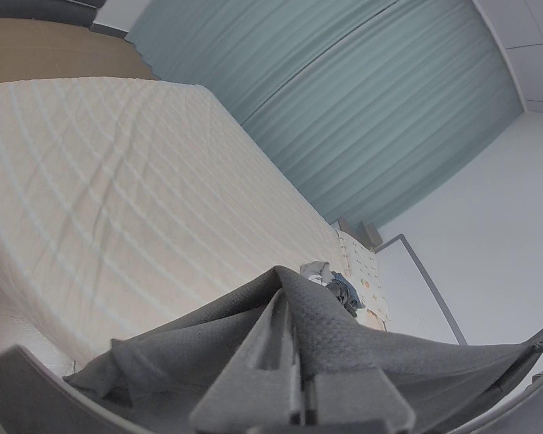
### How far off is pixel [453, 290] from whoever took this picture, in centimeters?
98.8 centimeters from the camera.

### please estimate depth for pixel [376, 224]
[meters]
Pixel [376, 224] sits about 2.007 meters away.

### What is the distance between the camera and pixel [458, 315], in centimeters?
It's roughly 86.1 centimeters from the lens.

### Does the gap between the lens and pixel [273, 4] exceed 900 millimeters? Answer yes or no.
yes

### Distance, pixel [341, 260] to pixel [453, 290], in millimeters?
About 791 millimeters, straight-line.

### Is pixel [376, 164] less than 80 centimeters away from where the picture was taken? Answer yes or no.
no

